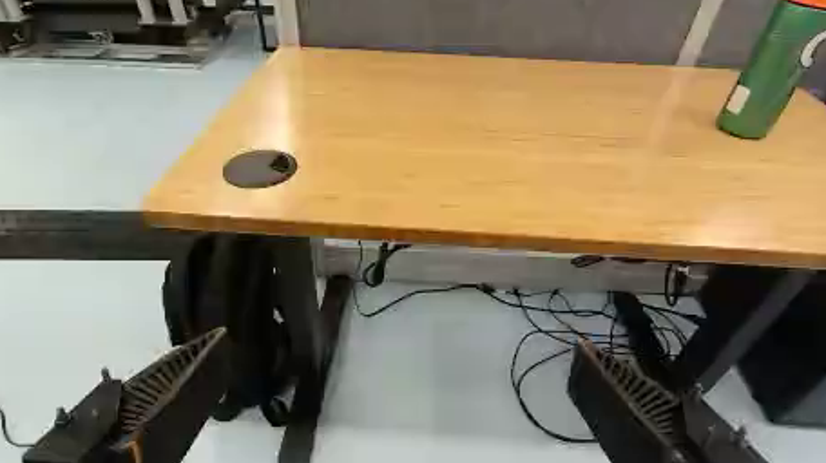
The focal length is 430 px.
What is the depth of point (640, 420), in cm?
13.0
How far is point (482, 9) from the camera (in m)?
0.883
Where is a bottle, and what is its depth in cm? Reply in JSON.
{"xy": [779, 66], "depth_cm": 57.9}
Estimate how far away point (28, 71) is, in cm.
271.3
